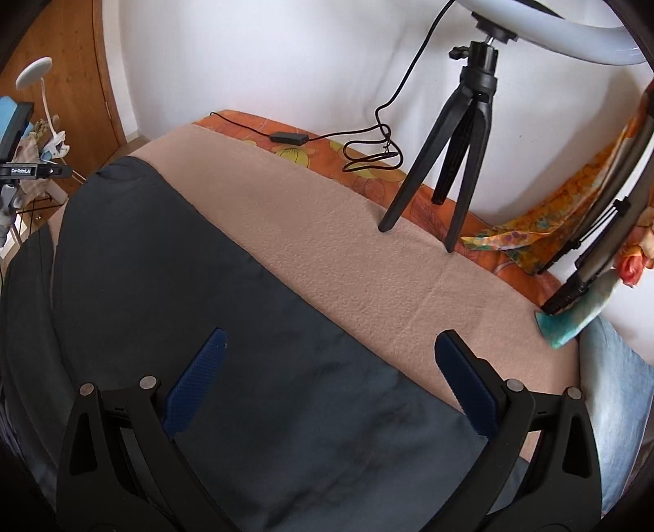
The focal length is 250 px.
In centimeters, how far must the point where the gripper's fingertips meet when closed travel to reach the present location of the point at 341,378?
6.0

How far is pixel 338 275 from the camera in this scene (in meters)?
0.221

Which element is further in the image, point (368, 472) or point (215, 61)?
point (215, 61)

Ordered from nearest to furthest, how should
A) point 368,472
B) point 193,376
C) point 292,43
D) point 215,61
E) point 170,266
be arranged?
point 193,376 → point 368,472 → point 170,266 → point 292,43 → point 215,61

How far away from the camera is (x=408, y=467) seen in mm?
125

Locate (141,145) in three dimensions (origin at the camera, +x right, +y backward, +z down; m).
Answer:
(-1.142, -1.090, -0.693)

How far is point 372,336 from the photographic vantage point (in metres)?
0.190

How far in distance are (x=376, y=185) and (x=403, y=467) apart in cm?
29.8

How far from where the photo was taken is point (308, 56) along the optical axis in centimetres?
28.7

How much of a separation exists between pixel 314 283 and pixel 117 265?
0.213 metres

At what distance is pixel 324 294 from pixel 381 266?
6.2cm

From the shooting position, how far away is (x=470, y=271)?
0.237m

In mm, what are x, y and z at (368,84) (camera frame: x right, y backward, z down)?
(51, -273, -231)

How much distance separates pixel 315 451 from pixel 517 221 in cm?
31.7

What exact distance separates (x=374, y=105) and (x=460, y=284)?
0.822 ft

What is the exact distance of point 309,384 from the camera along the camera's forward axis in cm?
16.1

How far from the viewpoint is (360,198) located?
0.938 feet

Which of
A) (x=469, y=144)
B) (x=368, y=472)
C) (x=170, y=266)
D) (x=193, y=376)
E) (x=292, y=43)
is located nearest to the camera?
(x=193, y=376)

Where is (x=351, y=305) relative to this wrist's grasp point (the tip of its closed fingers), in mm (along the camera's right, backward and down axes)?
(17, -76, 1)

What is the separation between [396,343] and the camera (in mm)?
188

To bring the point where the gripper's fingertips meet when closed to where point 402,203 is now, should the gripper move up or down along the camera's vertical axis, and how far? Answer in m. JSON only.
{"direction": "up", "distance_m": 0.091}

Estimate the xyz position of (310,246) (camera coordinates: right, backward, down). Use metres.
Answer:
(-0.019, -0.238, -0.013)

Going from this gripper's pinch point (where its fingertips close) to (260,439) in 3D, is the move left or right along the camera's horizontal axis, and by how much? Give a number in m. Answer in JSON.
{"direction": "left", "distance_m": 0.048}

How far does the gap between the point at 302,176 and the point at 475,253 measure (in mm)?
226

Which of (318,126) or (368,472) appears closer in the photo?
(368,472)

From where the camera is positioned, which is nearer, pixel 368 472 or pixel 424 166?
pixel 368 472

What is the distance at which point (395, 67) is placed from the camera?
0.235 metres
